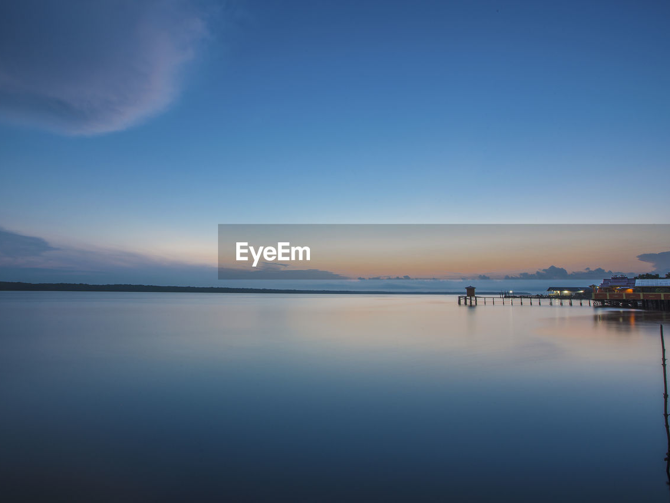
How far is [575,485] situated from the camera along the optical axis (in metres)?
6.66

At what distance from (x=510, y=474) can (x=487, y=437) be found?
179cm

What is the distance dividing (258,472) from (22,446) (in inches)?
197

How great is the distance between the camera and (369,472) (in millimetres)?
6981

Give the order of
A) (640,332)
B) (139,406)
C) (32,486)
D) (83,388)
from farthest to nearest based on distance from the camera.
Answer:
(640,332) → (83,388) → (139,406) → (32,486)

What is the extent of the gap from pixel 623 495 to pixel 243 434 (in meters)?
7.01

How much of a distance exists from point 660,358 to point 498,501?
637 inches

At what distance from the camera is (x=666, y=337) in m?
24.1

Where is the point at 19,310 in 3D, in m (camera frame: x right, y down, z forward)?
(-44.67, 8.36, 56.67)

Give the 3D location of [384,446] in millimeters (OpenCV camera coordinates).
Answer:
(1006, 3958, 8219)

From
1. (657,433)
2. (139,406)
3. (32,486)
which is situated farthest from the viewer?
(139,406)

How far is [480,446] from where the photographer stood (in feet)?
27.3

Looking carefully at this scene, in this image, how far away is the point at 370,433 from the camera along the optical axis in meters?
8.95

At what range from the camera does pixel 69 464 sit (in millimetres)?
7122

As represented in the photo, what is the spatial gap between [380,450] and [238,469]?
9.00 ft

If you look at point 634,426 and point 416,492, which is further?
point 634,426

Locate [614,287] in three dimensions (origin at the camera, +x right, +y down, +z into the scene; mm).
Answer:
(40792, 5274, 59360)

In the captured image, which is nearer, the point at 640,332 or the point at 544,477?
the point at 544,477

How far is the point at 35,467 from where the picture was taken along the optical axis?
698 centimetres

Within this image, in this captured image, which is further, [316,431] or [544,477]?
[316,431]

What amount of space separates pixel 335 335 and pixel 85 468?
2289cm

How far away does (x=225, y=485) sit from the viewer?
646 centimetres

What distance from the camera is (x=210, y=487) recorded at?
639 centimetres
